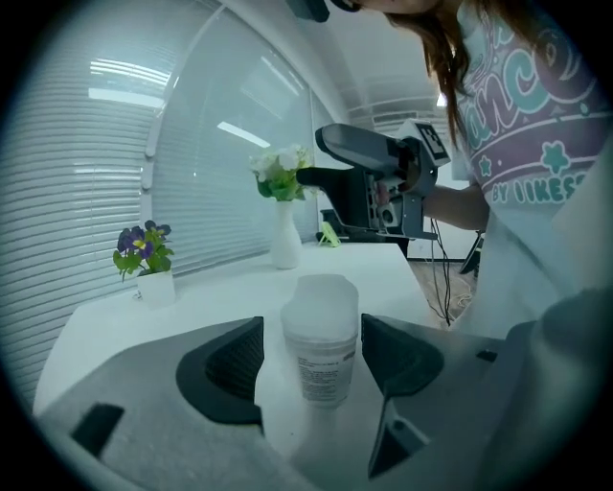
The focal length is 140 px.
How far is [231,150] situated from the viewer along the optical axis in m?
0.50

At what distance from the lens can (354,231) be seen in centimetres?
89.7

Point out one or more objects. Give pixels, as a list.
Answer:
- cloudy lid (324,287)

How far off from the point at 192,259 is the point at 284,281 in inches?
13.64

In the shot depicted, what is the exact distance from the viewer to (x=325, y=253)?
2.048 feet

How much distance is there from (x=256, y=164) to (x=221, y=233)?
0.32 meters

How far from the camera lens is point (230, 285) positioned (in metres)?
0.31

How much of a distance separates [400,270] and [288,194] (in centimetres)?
37.2

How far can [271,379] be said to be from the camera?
0.321 ft

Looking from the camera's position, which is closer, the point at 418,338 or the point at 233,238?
the point at 418,338

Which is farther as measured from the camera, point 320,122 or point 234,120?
point 320,122

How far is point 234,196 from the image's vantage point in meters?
0.54

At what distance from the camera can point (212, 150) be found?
427 mm

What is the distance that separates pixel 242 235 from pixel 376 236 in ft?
2.52

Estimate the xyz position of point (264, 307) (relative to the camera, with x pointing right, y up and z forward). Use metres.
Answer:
(-0.076, -0.098, 0.219)

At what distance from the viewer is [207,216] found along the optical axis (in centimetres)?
44.9

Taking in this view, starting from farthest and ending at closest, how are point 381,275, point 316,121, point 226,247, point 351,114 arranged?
point 351,114
point 316,121
point 226,247
point 381,275

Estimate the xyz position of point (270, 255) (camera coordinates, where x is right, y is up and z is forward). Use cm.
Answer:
(-18.2, -3.8, 62.6)
